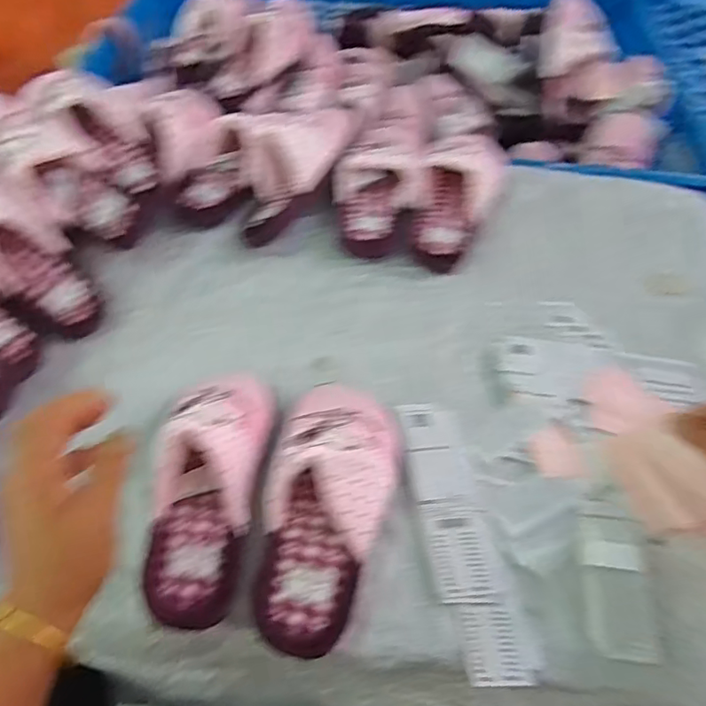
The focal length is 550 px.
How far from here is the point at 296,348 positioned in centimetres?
61.9

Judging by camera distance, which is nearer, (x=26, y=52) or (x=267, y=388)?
(x=267, y=388)

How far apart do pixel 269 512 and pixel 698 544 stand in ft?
1.10

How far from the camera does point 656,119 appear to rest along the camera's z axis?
2.968 feet

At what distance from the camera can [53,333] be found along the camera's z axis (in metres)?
0.56

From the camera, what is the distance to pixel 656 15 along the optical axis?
6.454 feet

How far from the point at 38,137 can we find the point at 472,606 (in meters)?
0.64

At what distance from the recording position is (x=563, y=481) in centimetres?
50.2

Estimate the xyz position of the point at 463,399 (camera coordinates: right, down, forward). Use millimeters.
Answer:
(109, 49, 569)

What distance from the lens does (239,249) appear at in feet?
2.20

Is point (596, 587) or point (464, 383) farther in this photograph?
point (464, 383)

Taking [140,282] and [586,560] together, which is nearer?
[586,560]

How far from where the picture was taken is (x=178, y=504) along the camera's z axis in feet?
1.39

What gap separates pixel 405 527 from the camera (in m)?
0.47

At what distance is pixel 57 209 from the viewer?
1.961 ft

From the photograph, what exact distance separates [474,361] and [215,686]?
0.40 metres

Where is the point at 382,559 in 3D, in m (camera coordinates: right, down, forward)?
(0.024, 0.171, 0.448)

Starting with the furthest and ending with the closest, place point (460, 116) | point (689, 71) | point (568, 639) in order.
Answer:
point (689, 71), point (460, 116), point (568, 639)

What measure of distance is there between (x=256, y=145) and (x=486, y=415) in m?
0.43

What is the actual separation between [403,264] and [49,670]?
53.0 cm

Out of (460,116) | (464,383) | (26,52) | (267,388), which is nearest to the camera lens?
(267,388)

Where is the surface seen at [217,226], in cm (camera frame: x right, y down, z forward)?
(-17.0, -15.5, 69.3)

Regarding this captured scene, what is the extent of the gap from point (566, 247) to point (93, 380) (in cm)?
56.0
